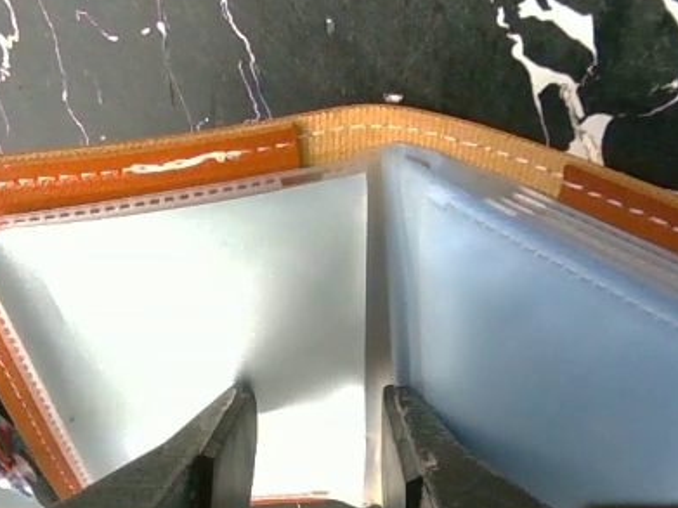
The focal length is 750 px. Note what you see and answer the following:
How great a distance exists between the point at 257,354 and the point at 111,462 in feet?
0.13

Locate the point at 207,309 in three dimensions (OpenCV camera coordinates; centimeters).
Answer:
(-2.2, 0.9, 12.6)

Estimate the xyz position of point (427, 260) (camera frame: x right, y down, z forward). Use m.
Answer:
(0.014, 0.001, 0.117)

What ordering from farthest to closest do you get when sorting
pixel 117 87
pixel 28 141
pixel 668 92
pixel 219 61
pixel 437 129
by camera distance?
pixel 28 141 > pixel 117 87 > pixel 219 61 > pixel 437 129 > pixel 668 92

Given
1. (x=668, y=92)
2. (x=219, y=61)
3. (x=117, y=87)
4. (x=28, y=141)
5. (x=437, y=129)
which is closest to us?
(x=668, y=92)

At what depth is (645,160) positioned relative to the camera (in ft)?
0.31

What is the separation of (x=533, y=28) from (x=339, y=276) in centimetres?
5.1

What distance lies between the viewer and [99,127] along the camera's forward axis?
18.0cm

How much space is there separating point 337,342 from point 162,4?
70mm

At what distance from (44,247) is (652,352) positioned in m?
0.09

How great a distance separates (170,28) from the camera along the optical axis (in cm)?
14.4

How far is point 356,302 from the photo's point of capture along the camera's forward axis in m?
0.13

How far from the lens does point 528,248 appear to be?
0.329 feet

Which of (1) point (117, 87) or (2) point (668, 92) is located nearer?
(2) point (668, 92)

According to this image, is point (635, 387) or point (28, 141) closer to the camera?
point (635, 387)

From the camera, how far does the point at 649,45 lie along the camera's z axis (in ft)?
0.29

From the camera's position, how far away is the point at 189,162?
0.11 m

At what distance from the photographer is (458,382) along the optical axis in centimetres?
12.5

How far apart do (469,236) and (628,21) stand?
0.04 metres

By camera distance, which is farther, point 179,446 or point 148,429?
point 148,429

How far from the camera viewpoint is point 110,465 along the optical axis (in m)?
0.15

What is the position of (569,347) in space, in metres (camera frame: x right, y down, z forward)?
(0.032, 0.013, 0.102)
